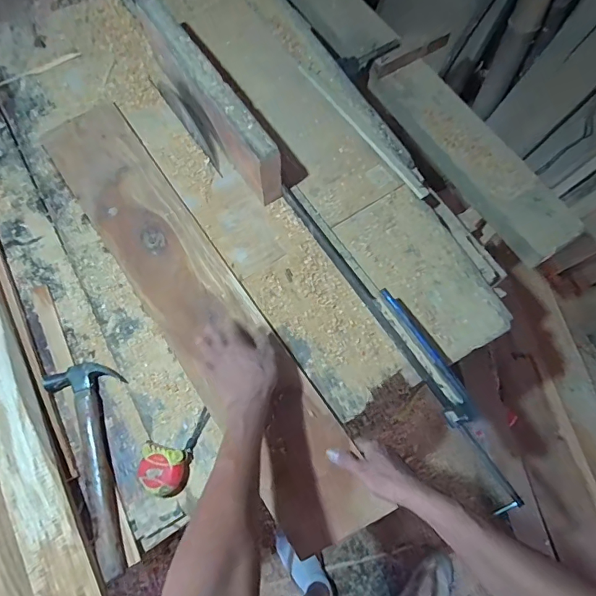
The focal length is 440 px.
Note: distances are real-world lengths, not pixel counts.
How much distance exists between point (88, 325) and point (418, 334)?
0.58 m

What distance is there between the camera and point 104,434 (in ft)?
2.38

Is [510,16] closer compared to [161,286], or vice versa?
[161,286]

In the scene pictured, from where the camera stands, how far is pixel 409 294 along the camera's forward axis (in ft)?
2.65

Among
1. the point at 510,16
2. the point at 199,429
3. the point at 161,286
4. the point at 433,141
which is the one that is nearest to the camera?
the point at 199,429

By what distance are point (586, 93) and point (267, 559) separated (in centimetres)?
170.0

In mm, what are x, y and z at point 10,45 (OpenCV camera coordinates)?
(-655, -574, 1002)

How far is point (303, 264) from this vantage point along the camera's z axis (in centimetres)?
82.9

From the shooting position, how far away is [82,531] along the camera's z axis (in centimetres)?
64.2

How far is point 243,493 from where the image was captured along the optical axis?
46.9cm

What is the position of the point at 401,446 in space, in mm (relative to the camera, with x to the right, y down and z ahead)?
(336, 480, 1428)

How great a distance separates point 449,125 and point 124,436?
3.252 feet

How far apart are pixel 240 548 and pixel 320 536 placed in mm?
281

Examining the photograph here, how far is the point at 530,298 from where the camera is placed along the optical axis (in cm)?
150.6

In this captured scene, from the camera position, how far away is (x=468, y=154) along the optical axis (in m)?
1.05

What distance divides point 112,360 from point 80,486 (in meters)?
0.20

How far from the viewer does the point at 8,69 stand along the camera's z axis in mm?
981

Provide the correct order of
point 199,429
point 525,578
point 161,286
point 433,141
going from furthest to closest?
point 433,141
point 161,286
point 199,429
point 525,578

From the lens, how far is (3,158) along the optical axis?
917 millimetres

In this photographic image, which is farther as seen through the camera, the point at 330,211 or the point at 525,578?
the point at 330,211

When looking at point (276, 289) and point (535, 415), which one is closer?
point (276, 289)

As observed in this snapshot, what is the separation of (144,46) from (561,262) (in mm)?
1452

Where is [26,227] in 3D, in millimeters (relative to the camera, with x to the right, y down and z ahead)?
(-533, -138, 863)
